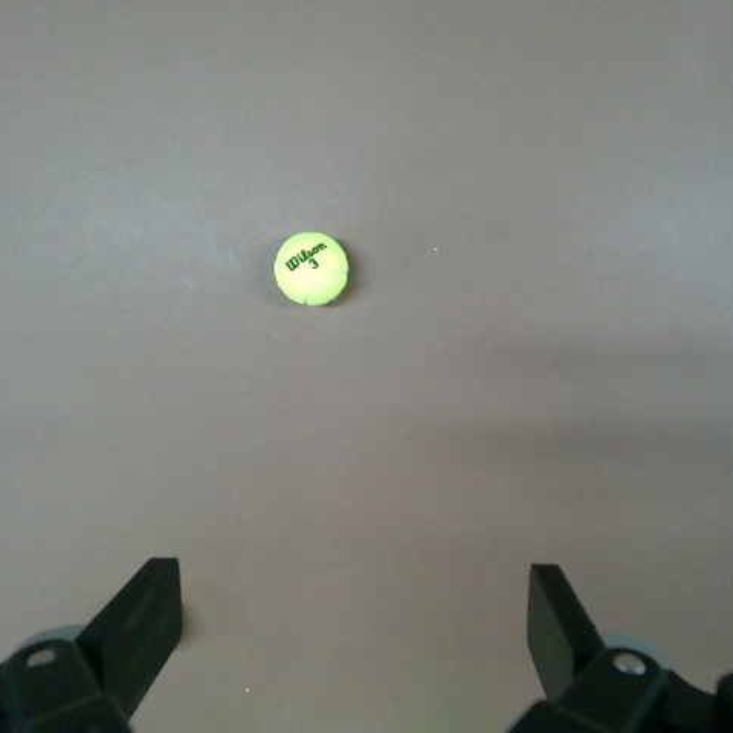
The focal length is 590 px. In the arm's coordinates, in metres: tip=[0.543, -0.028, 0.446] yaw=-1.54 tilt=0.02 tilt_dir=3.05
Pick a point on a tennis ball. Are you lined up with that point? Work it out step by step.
Tennis ball: at (312, 260)
Spot straight below the gripper: (384, 384)
Gap right in the picture ≈ -0.061 m
Gap up in the picture ≈ 0.123 m
Picture right, in the arm's axes = (cos(yaw), sin(yaw)) = (cos(-1.54), sin(-1.54)) = (0.031, -1.000)
Picture up, in the arm's axes = (-sin(yaw), cos(yaw)) = (1.000, 0.031)
Move = gap right × picture right + gap up × picture up = -0.061 × (0.031, -1.000) + 0.123 × (1.000, 0.031) = (0.121, 0.065) m
New position = tip + move = (0.543, -0.028) + (0.121, 0.065) = (0.664, 0.037) m
Length of the move = √(0.121² + 0.065²) = 0.137 m
Lined up (within 0.02 m)? 0.137 ≥ 0.02, so no
